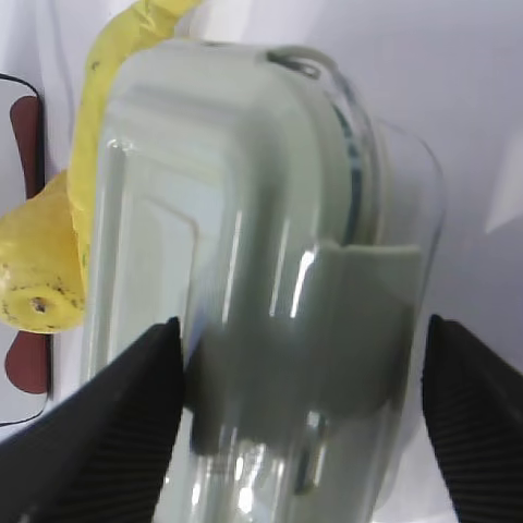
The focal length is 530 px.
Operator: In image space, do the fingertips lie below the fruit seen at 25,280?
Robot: Yes.
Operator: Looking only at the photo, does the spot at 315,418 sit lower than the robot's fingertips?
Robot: Yes.
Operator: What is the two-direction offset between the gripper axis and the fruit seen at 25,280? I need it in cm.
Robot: Move the gripper 12.6 cm left and 4.6 cm down.
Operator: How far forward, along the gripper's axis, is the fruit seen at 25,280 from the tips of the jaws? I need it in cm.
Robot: I'd say 12.4 cm.
